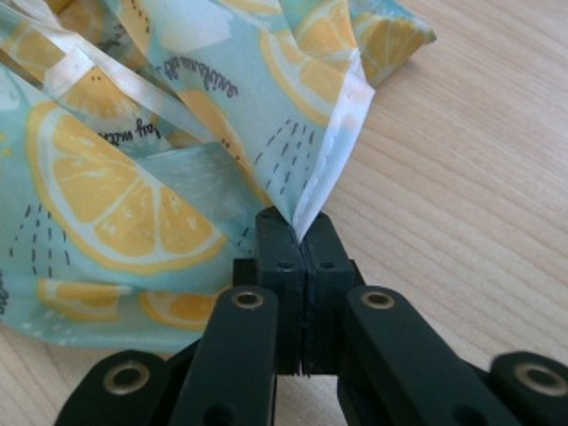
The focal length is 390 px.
Work out how far the spot at pixel (405, 327) is from the camera's viewpoint.
64 mm
At which pixel can you see the cloth, and how far away, in millimeters?
(100, 203), 93 mm
Pick the nearer of the spot at pixel (18, 272) and the spot at pixel (389, 82).
the spot at pixel (18, 272)
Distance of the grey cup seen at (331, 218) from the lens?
I can't answer that: there isn't a grey cup in the photo.
